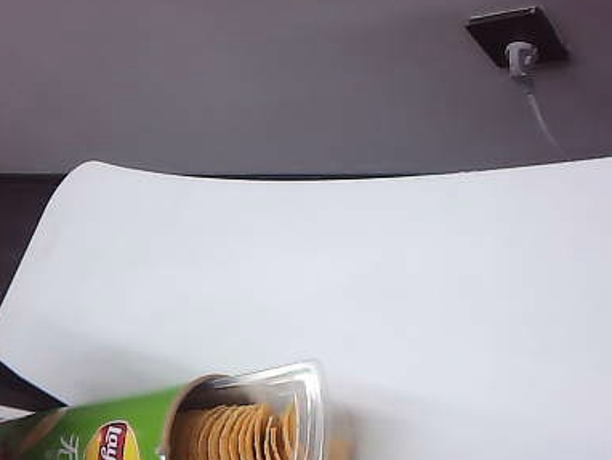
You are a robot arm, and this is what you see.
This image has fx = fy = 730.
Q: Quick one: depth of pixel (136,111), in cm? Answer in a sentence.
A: The range from the camera to pixel (136,111) is 143.7 centimetres.
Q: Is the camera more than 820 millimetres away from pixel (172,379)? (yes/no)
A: No
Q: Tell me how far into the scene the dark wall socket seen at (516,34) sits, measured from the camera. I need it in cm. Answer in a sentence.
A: The camera is separated from the dark wall socket seen at (516,34) by 81.1 centimetres.
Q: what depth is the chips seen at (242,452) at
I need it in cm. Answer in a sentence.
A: The z-distance from the camera to the chips seen at (242,452) is 28.3 centimetres.
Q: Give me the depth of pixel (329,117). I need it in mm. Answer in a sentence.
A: The z-distance from the camera to pixel (329,117) is 1164 millimetres.
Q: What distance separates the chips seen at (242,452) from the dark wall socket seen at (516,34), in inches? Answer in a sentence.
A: The actual distance between the chips seen at (242,452) and the dark wall socket seen at (516,34) is close to 25.9 inches.
